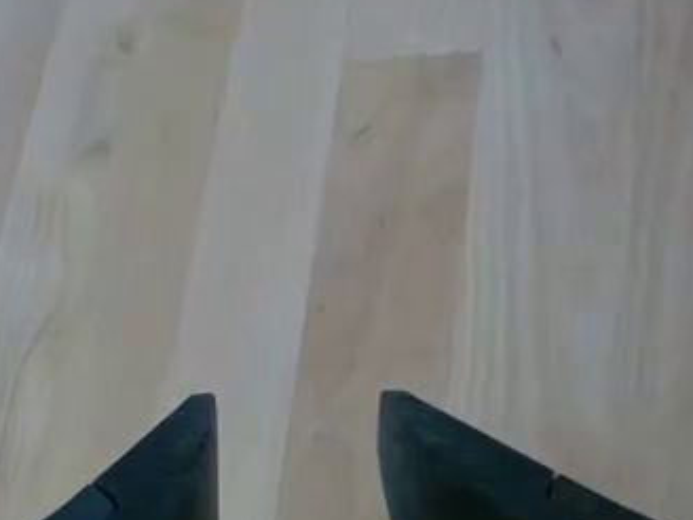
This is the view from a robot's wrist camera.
how far away is pixel (541, 415) from the camera in this shot
Report lengths in cm. Round it. Leave out the unit.
20
What depth does the camera see pixel (535, 328) at in cm? Round it. Leave out the unit.
21
distance pixel (541, 415) and pixel (358, 275)
Report lengths in cm. Round it. Leave out the unit.
7
